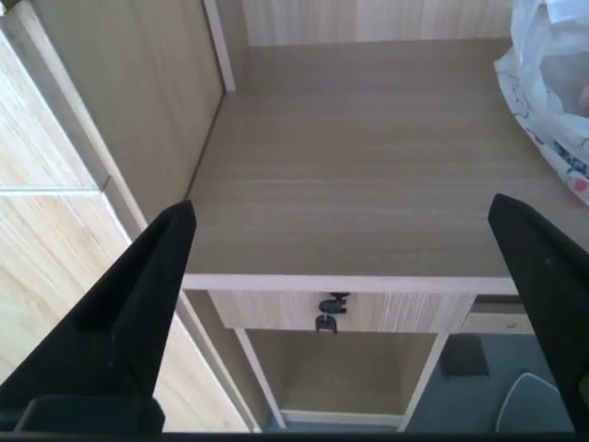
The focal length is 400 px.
does pixel (433, 362) sit closer to the lens than pixel (227, 195) does
Yes or no?
Answer: no
depth of pixel (28, 27)
Answer: 234mm
what is distance of pixel (339, 252) to the camera
Answer: 395mm
